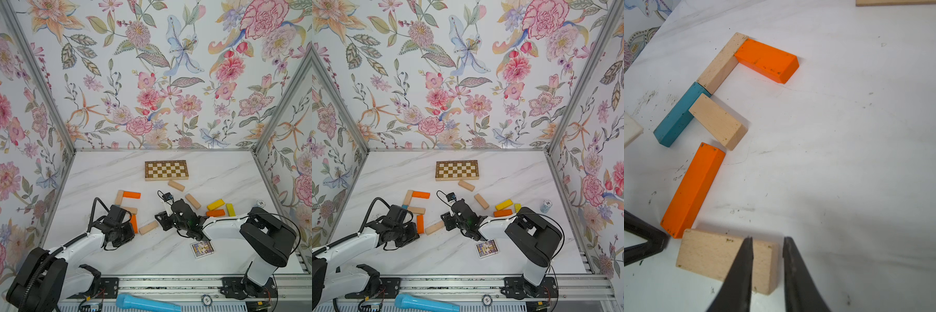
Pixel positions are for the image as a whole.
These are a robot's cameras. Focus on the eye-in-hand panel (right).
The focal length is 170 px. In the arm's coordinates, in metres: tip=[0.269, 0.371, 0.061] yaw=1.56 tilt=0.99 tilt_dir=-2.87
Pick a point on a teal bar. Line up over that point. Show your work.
Teal bar: at (680, 116)
Going straight down, the gripper lands at: (790, 248)
Gap right in the picture ~ -0.134 m
Gap up in the picture ~ 0.140 m
Picture right, in the arm's axes = (cos(yaw), sin(yaw)) = (cos(1.56), sin(1.56)) = (0.011, 1.000)
Picture up, in the arm's axes = (-sin(yaw), cos(yaw)) = (-1.000, 0.011)
Move = gap right * picture right + gap up * picture up = -0.134 * (0.011, 1.000) + 0.140 * (-1.000, 0.011) = (-0.141, -0.132) m
Goal = tip + move = (0.269, 0.371) + (-0.141, -0.132) = (0.128, 0.239) m
Distance to move = sqrt((-0.141)**2 + (-0.132)**2) = 0.193 m
Lined up before the move (within 0.02 m)? 0.193 >= 0.02, so no
